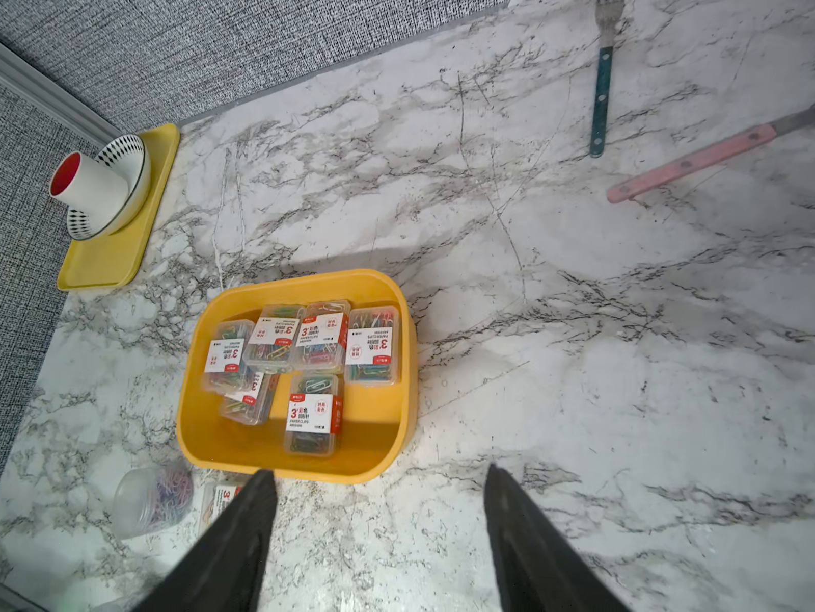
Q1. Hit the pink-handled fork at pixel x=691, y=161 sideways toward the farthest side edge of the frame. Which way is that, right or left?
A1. Left

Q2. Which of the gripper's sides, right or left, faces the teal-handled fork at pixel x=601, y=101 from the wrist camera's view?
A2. Right

